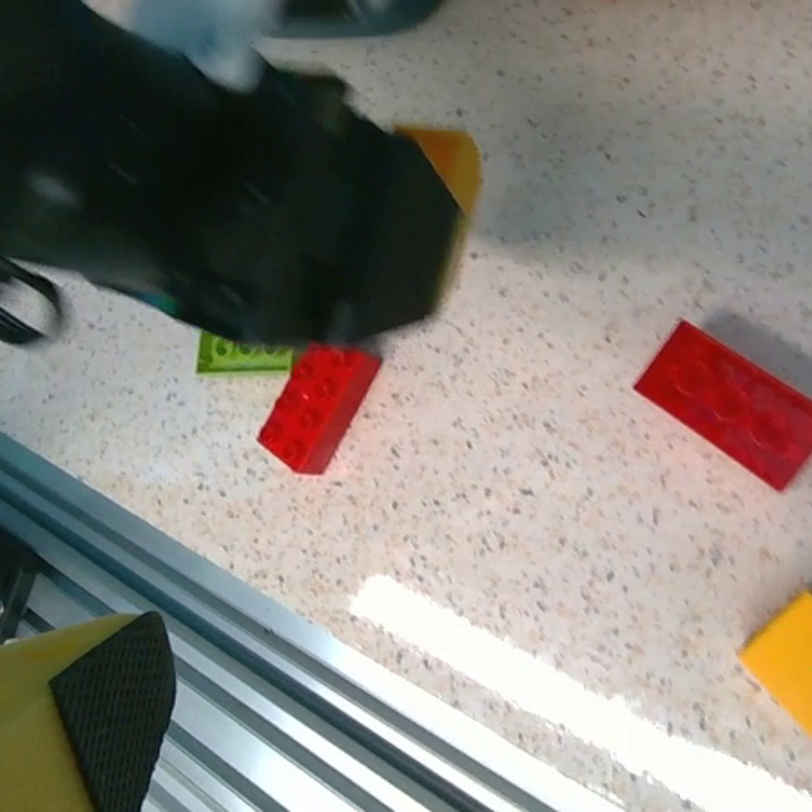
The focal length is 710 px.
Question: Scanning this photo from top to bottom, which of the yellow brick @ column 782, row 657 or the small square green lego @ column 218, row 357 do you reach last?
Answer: The yellow brick

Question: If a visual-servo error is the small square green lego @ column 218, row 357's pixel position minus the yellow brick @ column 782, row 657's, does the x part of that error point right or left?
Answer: Left

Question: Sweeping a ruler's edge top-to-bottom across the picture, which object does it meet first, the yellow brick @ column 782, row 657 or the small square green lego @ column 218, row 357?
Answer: The small square green lego

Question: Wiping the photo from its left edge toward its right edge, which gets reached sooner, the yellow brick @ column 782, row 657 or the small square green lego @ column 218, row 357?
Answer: The small square green lego

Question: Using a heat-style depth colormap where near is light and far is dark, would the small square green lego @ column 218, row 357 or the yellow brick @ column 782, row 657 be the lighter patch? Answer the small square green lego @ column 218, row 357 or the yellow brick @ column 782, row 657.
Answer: The yellow brick

